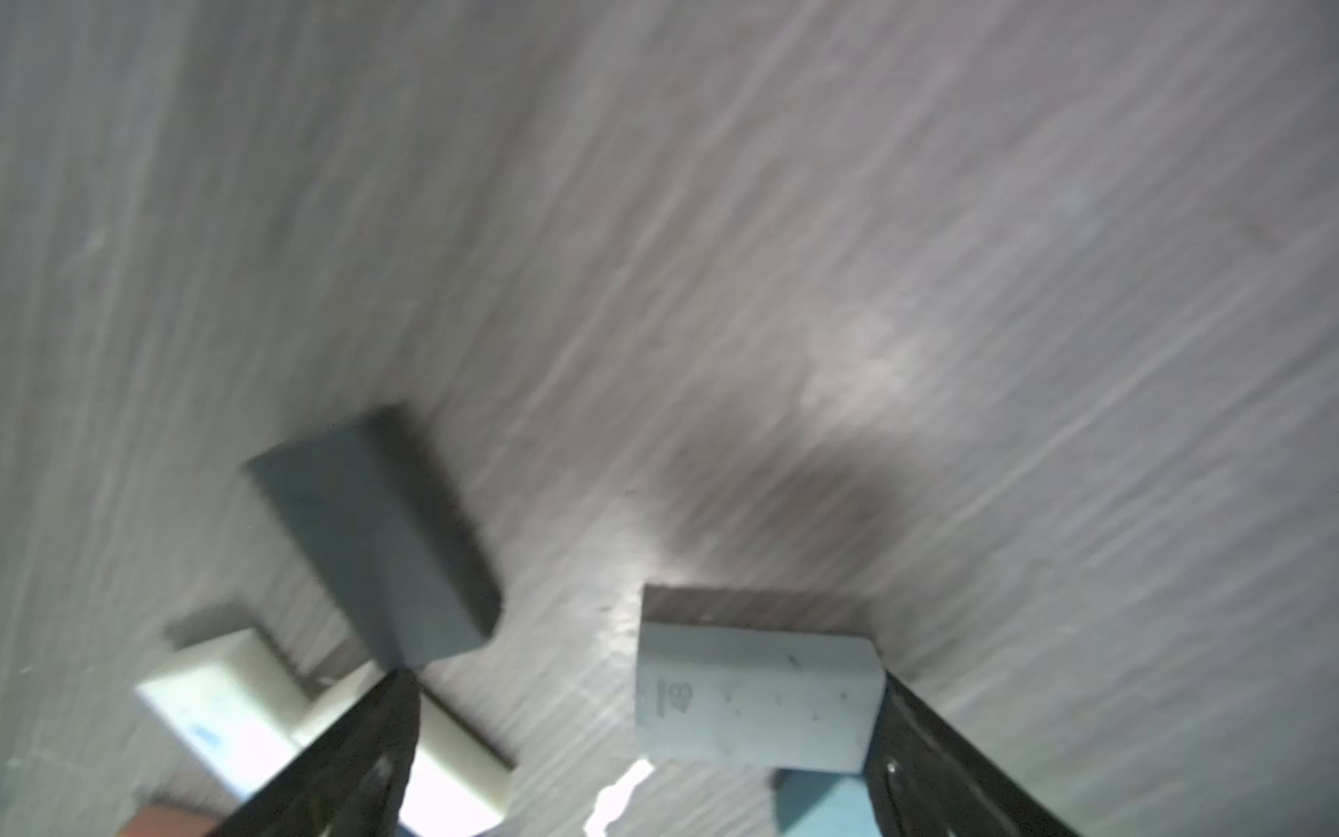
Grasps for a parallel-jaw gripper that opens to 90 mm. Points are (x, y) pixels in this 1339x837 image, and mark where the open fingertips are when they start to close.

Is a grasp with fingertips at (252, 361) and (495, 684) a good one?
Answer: Yes

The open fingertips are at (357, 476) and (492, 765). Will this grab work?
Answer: No

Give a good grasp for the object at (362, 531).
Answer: [[300, 575], [474, 504]]

